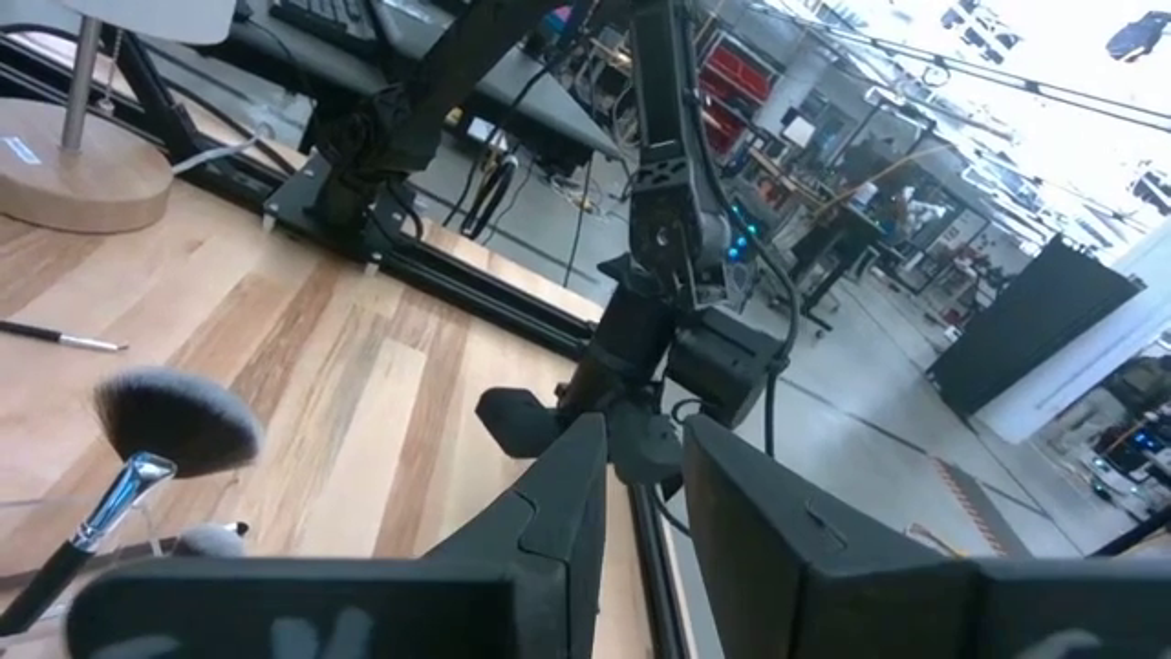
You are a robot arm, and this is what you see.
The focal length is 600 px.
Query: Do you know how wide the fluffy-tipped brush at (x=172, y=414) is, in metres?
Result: Best guess: 0.038 metres.
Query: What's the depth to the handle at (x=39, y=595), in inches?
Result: Roughly 9.4 inches.
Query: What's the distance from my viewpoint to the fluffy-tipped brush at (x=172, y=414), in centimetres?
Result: 24.8 centimetres from the camera.
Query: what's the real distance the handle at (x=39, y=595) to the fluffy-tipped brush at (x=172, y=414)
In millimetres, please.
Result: approx 86 millimetres
